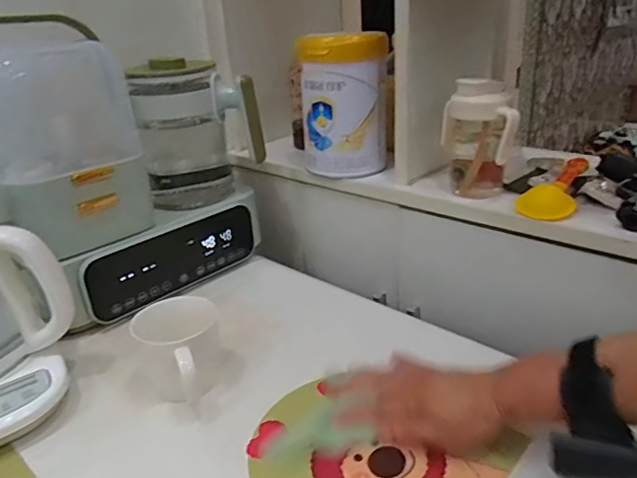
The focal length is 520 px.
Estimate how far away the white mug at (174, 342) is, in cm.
52.7
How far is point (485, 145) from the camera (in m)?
0.628
